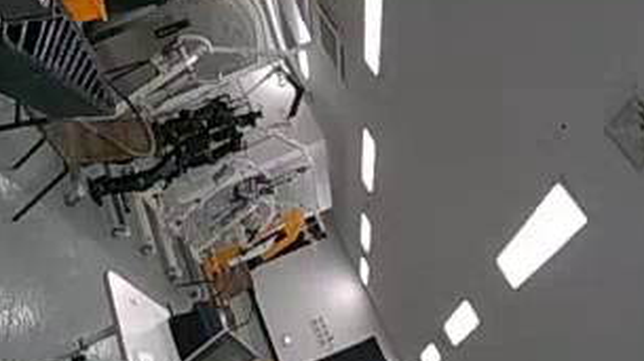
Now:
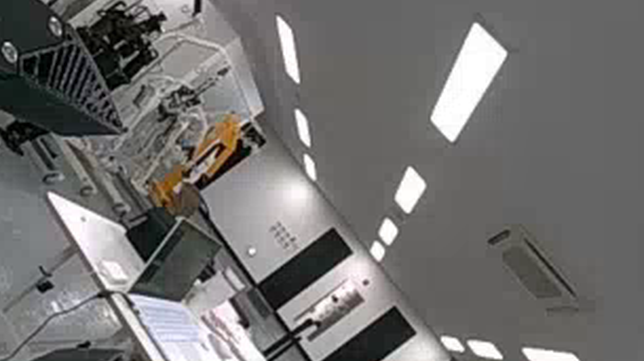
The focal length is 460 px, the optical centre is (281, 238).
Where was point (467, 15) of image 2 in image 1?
[553, 174]
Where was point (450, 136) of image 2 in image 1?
[514, 282]
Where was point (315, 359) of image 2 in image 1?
out of view
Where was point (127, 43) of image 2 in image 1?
[222, 130]
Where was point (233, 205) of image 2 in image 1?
[280, 291]
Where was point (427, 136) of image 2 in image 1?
[490, 275]
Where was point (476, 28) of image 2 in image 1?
[558, 188]
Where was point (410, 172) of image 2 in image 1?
[465, 305]
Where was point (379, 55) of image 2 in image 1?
[454, 187]
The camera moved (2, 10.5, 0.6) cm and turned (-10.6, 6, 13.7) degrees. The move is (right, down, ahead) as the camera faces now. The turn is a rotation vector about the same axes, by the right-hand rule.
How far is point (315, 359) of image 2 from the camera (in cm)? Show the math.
In image 1: out of view, so can't triangulate
Depth ≈ 918.9 cm
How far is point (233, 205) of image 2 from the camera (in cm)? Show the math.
In image 1: (280, 291)
Lens distortion: small
Without the rotation = (280, 291) rotated by (10.6, -6, -13.7) degrees = (235, 211)
Parallax in y = 211 − 205 = 6 px, too small to triangulate
Depth ≈ 883.0 cm
